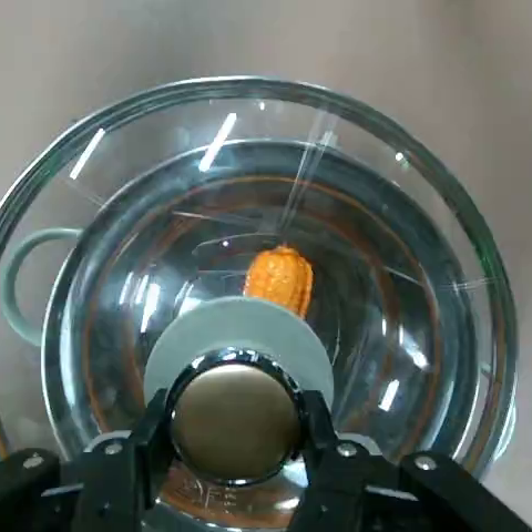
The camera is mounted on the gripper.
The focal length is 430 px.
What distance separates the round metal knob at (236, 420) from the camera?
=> 12.7 centimeters or so.
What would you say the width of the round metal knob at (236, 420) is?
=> About 3.5 centimeters across.
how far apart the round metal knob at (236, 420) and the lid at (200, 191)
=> Straight line: 11.5 centimeters.
